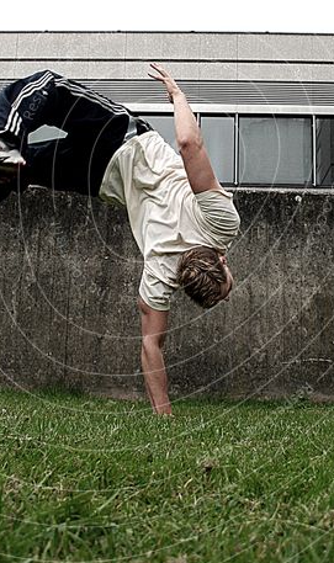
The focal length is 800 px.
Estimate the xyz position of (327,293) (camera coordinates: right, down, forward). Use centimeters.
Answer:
(163, 12, 813)

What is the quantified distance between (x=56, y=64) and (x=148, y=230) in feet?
38.9

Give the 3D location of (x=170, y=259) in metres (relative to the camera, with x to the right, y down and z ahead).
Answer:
(0.03, -0.15, 5.44)

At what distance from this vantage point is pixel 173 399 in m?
7.89

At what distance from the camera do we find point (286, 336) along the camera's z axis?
8060 millimetres

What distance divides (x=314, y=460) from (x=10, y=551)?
169cm

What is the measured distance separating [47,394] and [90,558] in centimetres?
597

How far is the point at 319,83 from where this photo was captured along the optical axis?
615 inches

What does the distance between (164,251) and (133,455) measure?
2578 millimetres

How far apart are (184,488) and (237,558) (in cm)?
79

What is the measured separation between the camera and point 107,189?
5.63 m

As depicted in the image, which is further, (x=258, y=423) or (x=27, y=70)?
(x=27, y=70)

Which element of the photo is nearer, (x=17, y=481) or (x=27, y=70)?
(x=17, y=481)

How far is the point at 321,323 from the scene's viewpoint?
8.08 m

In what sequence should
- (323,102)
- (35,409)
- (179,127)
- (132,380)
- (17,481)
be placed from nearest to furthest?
(17,481) → (179,127) → (35,409) → (132,380) → (323,102)

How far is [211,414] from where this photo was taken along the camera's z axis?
574 cm

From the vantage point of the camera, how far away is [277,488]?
96.4 inches

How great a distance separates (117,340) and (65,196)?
5.20ft

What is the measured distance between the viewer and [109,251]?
814cm

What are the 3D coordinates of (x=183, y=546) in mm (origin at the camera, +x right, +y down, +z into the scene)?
(34, 555, 1736)

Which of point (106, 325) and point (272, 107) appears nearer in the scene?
point (106, 325)

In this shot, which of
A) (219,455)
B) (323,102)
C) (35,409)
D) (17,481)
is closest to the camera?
(17,481)

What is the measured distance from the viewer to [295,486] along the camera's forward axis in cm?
249
